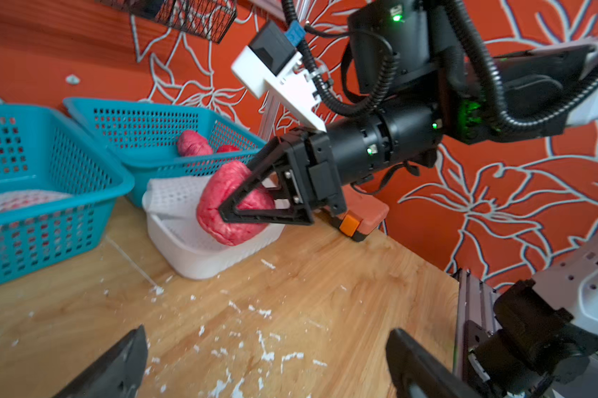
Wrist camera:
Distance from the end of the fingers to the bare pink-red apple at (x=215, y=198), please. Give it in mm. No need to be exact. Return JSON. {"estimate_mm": 149}
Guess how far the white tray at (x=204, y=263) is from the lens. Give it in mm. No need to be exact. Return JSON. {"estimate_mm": 311}
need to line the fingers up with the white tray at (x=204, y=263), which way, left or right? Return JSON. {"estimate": "left"}
